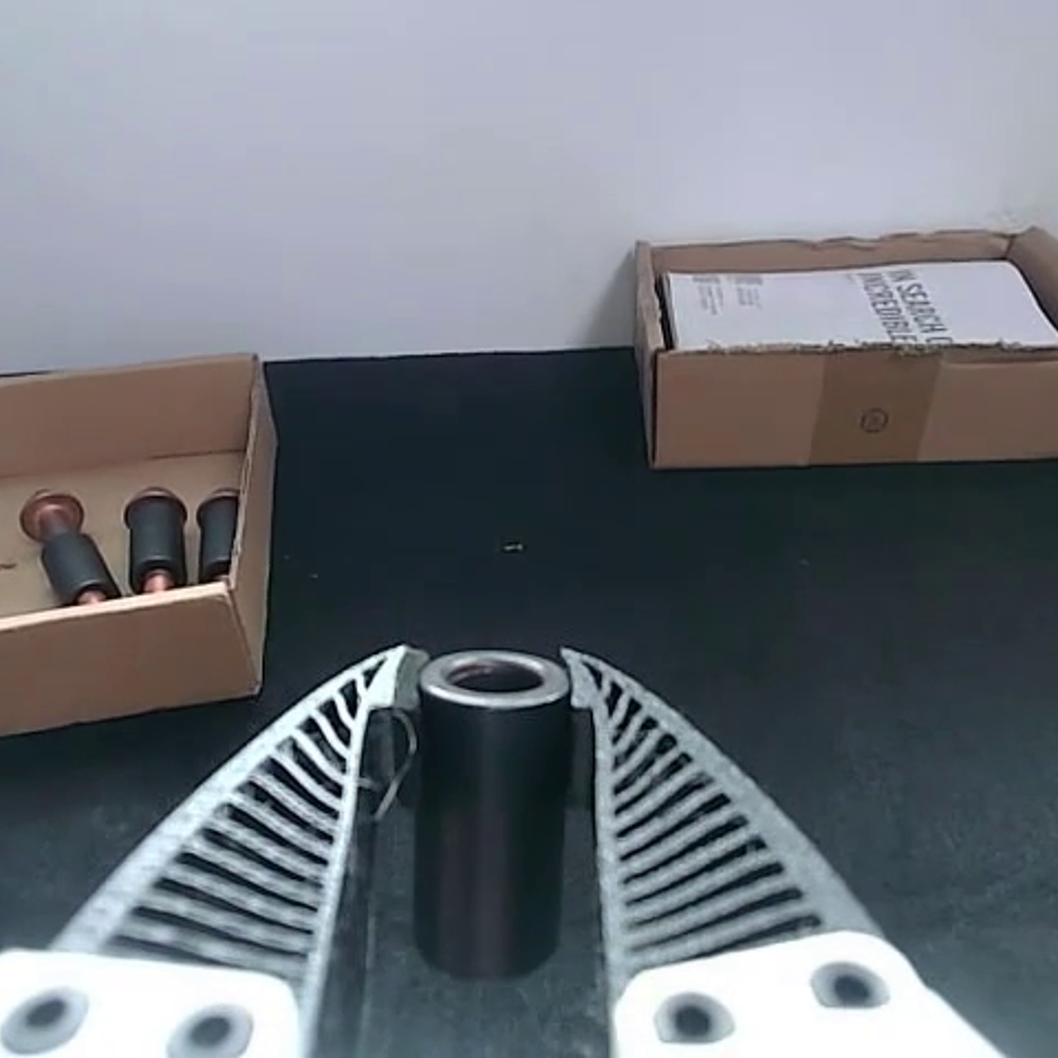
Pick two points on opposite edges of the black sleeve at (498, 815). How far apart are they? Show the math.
True size ≈ 1.9 cm
Opposite edges: (415, 811), (565, 819)
Size in the image = √((565 − 415)² + (819 − 811)²) = 150 px
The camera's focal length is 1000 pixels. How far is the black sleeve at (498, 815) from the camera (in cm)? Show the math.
Depth = focal length × true size ÷ size in the image = 1000 × 1.9 ÷ 150 = 12.7 cm
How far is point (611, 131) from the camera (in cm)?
43.1
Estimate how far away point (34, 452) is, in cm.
41.4
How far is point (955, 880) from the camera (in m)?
0.246
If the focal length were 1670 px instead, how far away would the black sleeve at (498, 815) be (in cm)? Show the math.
Depth = focal length × true size ÷ size in the image = 1670 × 1.9 ÷ 150 = 21.2 cm
